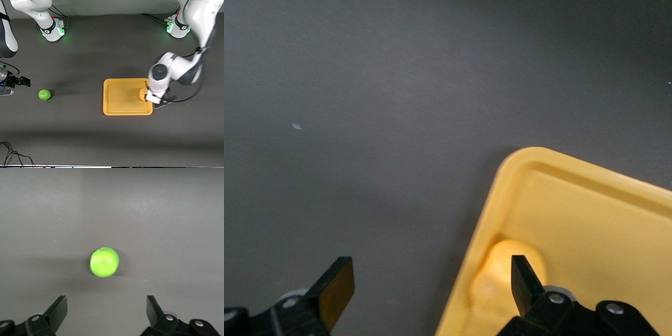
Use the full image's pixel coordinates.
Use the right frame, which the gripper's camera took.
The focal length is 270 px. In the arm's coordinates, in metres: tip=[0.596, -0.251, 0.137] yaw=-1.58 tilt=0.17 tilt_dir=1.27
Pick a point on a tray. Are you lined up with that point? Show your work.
Tray: at (602, 231)
Where the gripper would land: (461, 220)
Gap right in the picture ≈ 0.148 m
Gap up in the picture ≈ -0.009 m
Picture right, in the arm's axes = (cos(yaw), sin(yaw)) = (cos(-1.58), sin(-1.58)) = (-0.009, -1.000)
Picture up, in the arm's axes = (-sin(yaw), cos(yaw)) = (1.000, -0.009)
Move = gap right × picture right + gap up × picture up = 0.148 × (-0.009, -1.000) + (-0.009) × (1.000, -0.009) = (-0.010, -0.148) m
Goal = tip + move = (0.596, -0.251) + (-0.010, -0.148) = (0.586, -0.399) m
Length of the move = √((-0.010)² + (-0.148)²) = 0.148 m
Lined up (within 0.02 m)? 0.148 ≥ 0.02, so no
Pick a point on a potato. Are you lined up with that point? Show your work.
Potato: at (504, 278)
Where the gripper would land: (461, 220)
Gap right in the picture ≈ 0.046 m
Gap up in the picture ≈ -0.046 m
Picture right, in the arm's axes = (cos(yaw), sin(yaw)) = (cos(-1.58), sin(-1.58)) = (-0.009, -1.000)
Picture up, in the arm's axes = (-sin(yaw), cos(yaw)) = (1.000, -0.009)
Move = gap right × picture right + gap up × picture up = 0.046 × (-0.009, -1.000) + (-0.046) × (1.000, -0.009) = (-0.046, -0.046) m
Goal = tip + move = (0.596, -0.251) + (-0.046, -0.046) = (0.550, -0.297) m
Length of the move = √((-0.046)² + (-0.046)²) = 0.065 m
Lined up (within 0.02 m)? 0.065 ≥ 0.02, so no
